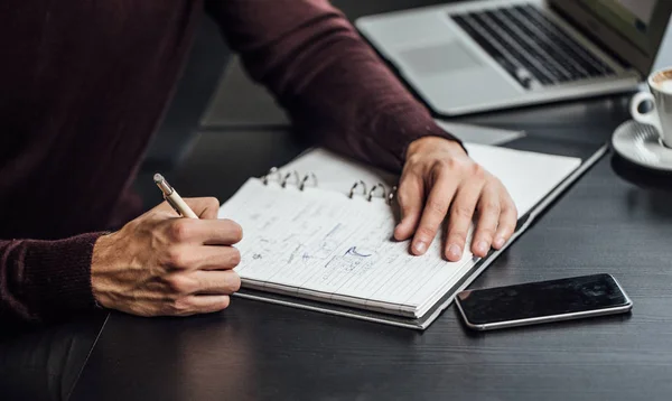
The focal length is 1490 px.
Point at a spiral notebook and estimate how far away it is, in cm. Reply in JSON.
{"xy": [354, 234], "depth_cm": 129.1}
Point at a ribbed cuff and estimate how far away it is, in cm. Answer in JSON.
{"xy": [408, 132], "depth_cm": 144.8}
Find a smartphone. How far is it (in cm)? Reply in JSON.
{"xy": [543, 302], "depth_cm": 118.6}
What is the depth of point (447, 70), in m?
1.681
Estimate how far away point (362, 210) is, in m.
1.332
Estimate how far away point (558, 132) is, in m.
1.516
